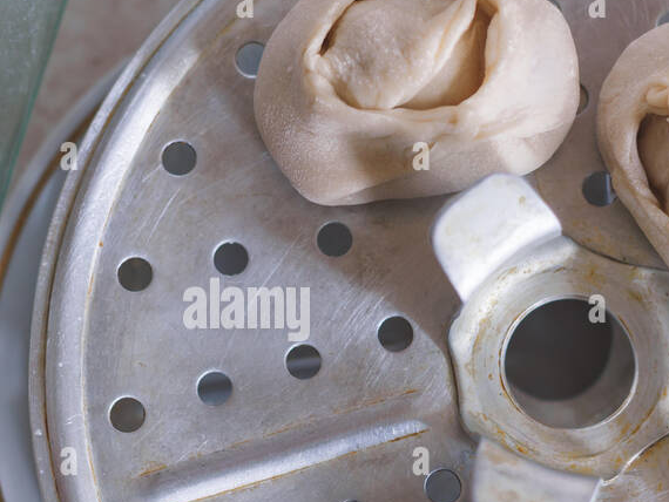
Calculate the distance from the uncooked manty dumpling @ x=413, y=82 to the round hole in steamer @ x=568, y=363. About 11.5 cm
Depth of the steamer center handle @ x=637, y=368 from the viewer? About 36.7 cm
Please report the distance between the lens and the round hole in steamer @ x=568, y=363. About 43.7 cm
Let me know the depth of the spot at x=8, y=69. About 40.8 cm
I need to know: is the uncooked manty dumpling @ x=413, y=82 over 57 cm from the camera? Write 1 for yes and 0 for no. 0
Along the viewing direction, how far away is the spot at x=80, y=428? About 36.8 cm
In this picture, how far from the camera is the spot at x=289, y=287? About 37.1 cm
What's the camera depth reading for the spot at x=298, y=70? About 35.6 cm
